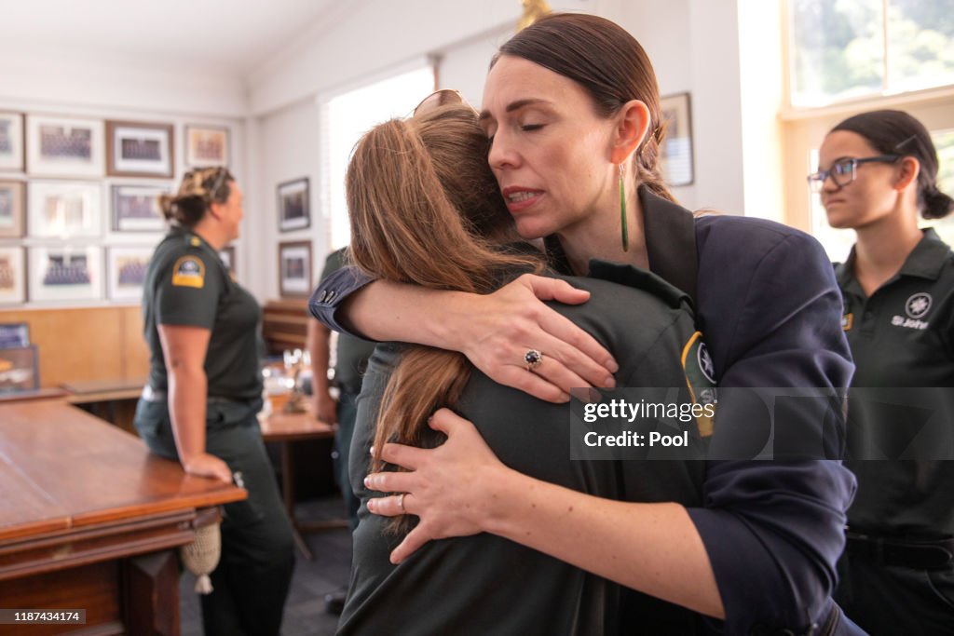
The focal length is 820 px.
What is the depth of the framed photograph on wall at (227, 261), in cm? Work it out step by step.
Edges: (232, 246), (232, 276)
Physical size ≈ 31.5 cm
Apparent size = 276 - 246 = 30 px
Depth = focal length * physical size / apparent size = 820 * 31.5 / 30 = 861.0 cm
